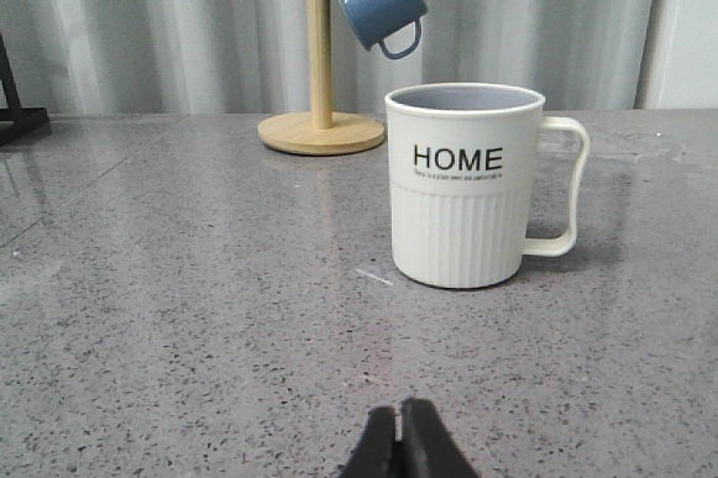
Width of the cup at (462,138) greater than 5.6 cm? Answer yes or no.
yes
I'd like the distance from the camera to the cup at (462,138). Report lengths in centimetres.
29.3 cm
